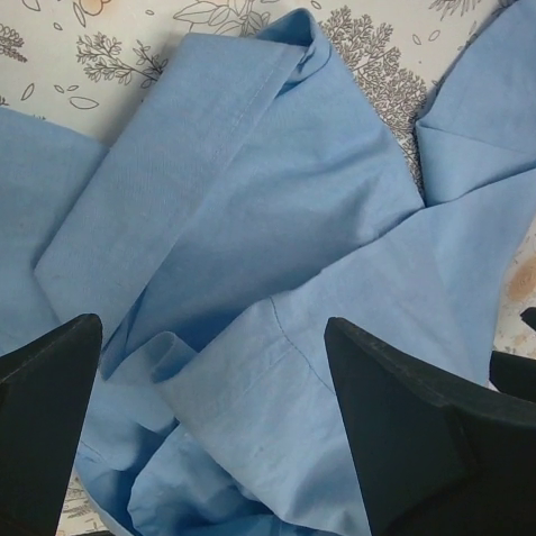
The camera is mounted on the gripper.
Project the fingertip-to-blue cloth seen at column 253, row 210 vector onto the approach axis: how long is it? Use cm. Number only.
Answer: 7.6
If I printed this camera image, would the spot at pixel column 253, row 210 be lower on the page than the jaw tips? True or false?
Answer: false
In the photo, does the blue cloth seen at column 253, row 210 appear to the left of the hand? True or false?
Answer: false
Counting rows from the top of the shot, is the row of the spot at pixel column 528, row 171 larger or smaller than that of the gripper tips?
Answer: smaller
